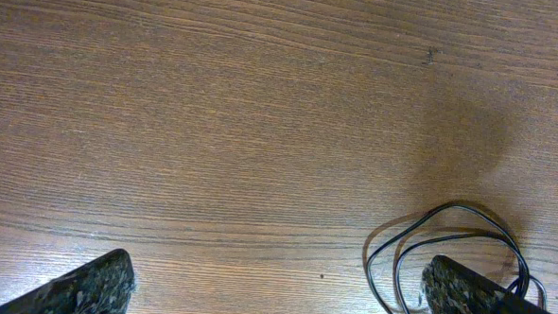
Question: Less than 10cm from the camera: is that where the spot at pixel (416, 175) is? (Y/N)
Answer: N

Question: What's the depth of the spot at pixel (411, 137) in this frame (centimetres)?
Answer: 24.7cm

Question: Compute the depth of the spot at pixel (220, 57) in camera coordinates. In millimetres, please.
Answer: 228mm

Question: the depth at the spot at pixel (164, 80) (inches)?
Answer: 9.0in

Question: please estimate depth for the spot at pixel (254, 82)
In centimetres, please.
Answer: 23.3cm

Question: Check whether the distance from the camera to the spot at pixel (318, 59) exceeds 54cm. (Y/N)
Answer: N

